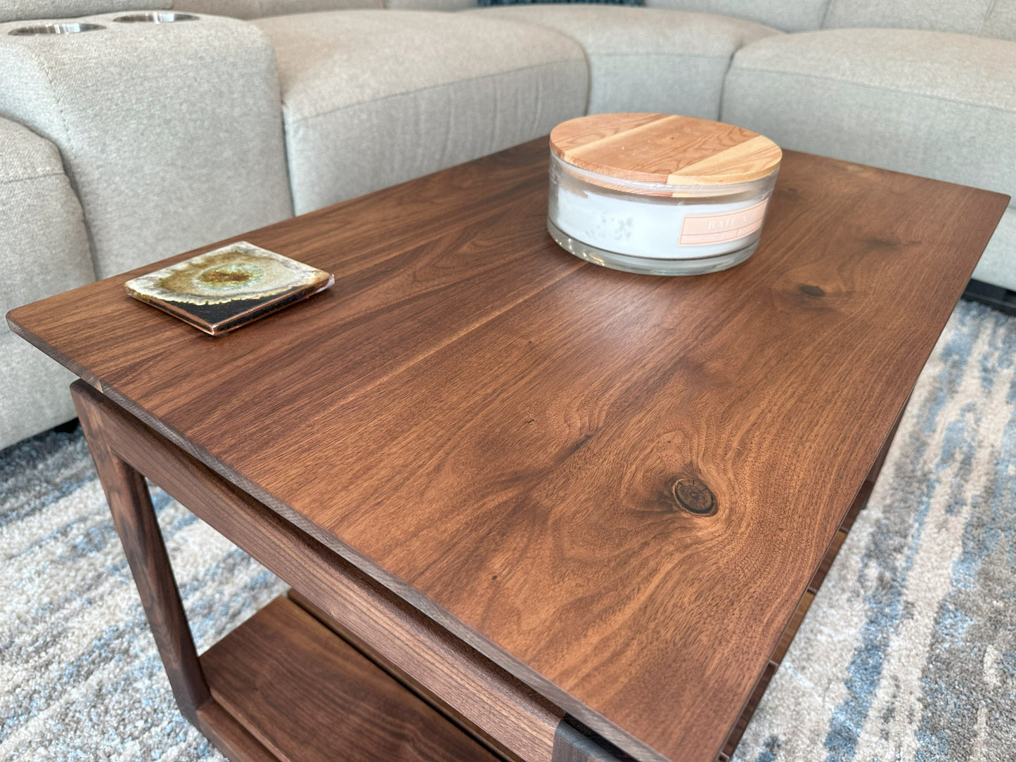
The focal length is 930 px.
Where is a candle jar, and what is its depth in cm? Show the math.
Pixel: (659, 191)
Edges: (550, 187), (768, 197)
Span in pixels = sqrt((768 - 550)^2 + (197 - 187)^2) = 218 px
Physical span ≈ 16.2 cm
Depth = focal length * physical span / span in pixels = 930 * 16.2 / 218 = 69.1 cm
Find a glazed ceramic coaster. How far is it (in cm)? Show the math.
Pixel: (228, 285)
Edges: (130, 294), (333, 278)
Span in pixels = sqrt((333 - 130)^2 + (294 - 278)^2) = 204 px
Physical span ≈ 13.7 cm
Depth = focal length * physical span / span in pixels = 930 * 13.7 / 204 = 62.5 cm
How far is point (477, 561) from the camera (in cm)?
45.4
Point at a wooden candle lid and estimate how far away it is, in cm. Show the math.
Pixel: (664, 148)
Edges: (550, 138), (780, 157)
Span in pixels = sqrt((780 - 550)^2 + (157 - 138)^2) = 231 px
Physical span ≈ 17.8 cm
Depth = focal length * physical span / span in pixels = 930 * 17.8 / 231 = 71.7 cm
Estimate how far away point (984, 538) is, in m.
0.924
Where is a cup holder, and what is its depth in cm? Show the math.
Pixel: (55, 29)
Edges: (7, 32), (104, 27)
Span in pixels = sqrt((104 - 7)^2 + (32 - 27)^2) = 97 px
Physical span ≈ 10.0 cm
Depth = focal length * physical span / span in pixels = 930 * 10.0 / 97 = 95.9 cm
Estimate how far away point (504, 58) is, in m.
1.310
